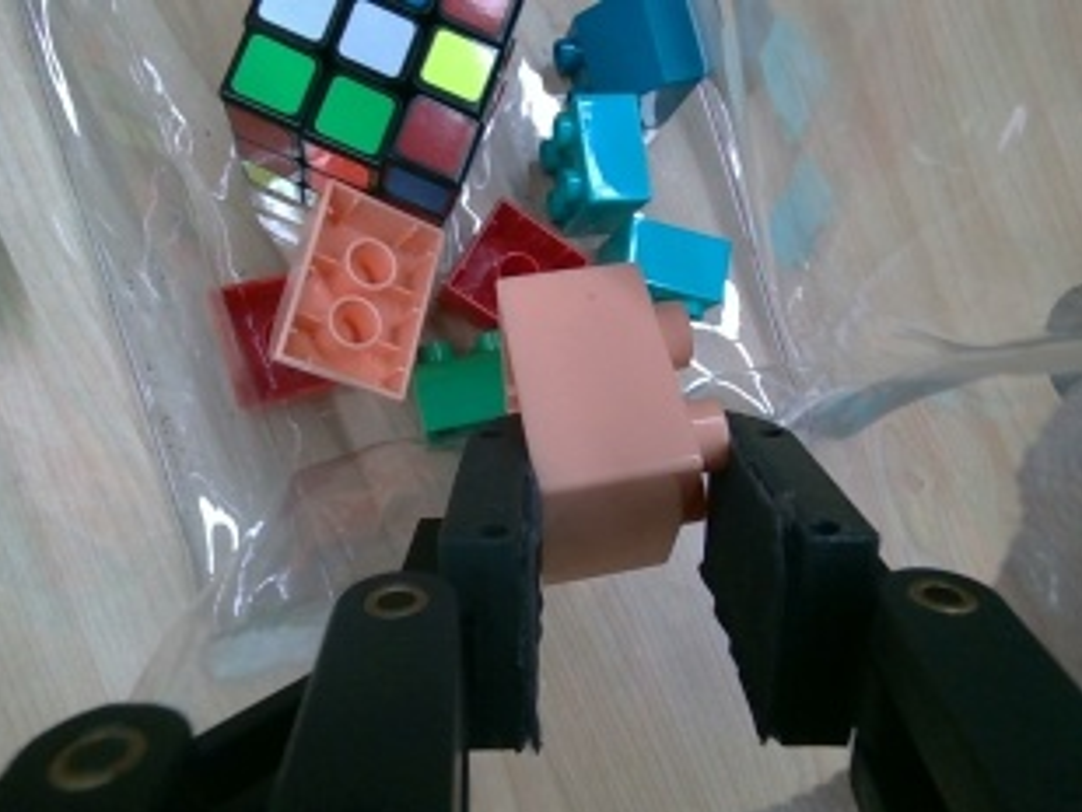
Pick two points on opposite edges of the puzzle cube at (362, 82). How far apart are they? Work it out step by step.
Real size ~ 5.6 cm
Edge pixels: (236, 54), (489, 112)
Size in pixels = sqrt((489 - 236)**2 + (112 - 54)**2) = 260 px
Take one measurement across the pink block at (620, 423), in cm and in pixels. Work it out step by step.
Real size ~ 4.3 cm
Edge pixels: (593, 266), (646, 566)
Size in pixels = sqrt((646 - 593)**2 + (566 - 266)**2) = 305 px
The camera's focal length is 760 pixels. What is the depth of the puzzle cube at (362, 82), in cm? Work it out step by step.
Distance from the camera = focal length * real size / size in pixels = 760 * 5.6 / 260 = 16.4 cm
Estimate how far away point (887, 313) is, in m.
0.272
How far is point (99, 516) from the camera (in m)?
0.204
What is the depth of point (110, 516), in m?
0.204
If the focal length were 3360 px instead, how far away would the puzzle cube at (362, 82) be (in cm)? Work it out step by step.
Distance from the camera = focal length * real size / size in pixels = 3360 * 5.6 / 260 = 72.4 cm
